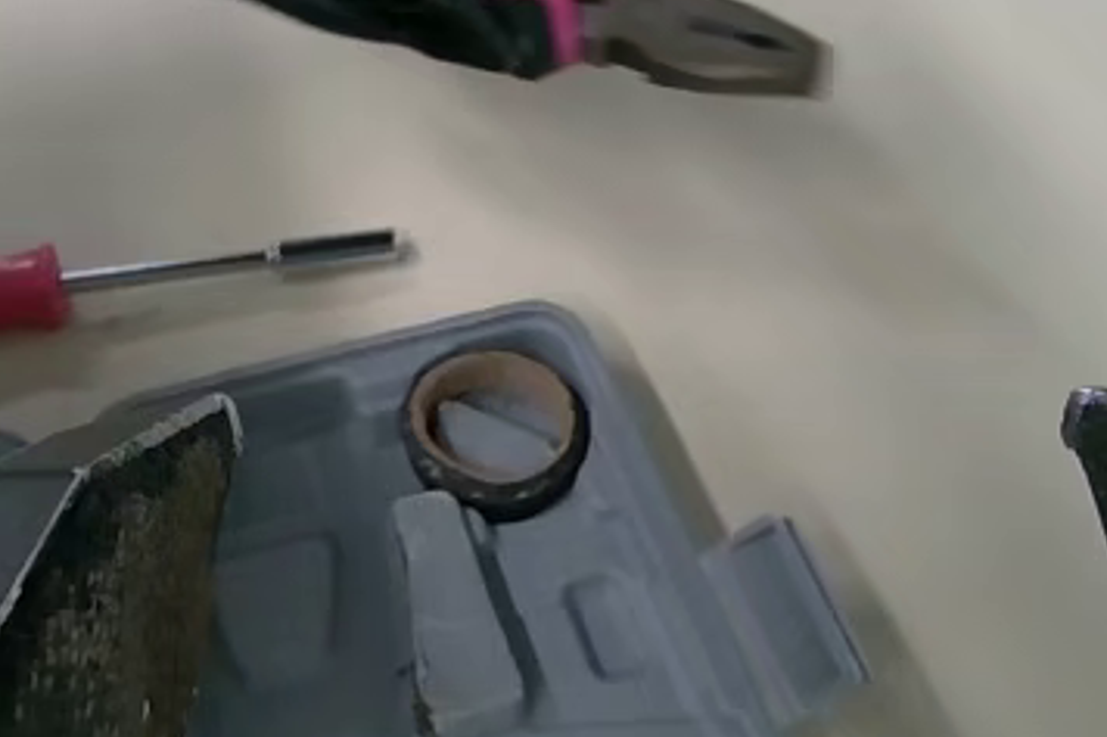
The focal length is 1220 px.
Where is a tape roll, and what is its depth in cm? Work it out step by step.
Location: (477, 374)
Edge pixels: (411, 389), (577, 472)
Span in pixels = sqrt((577 - 411)^2 + (472 - 389)^2) = 186 px
Real span: about 4.3 cm
Distance = focal length * real span / span in pixels = 1220 * 4.3 / 186 = 28.2 cm
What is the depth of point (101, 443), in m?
0.08
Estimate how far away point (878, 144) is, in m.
0.37
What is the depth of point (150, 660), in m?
0.08
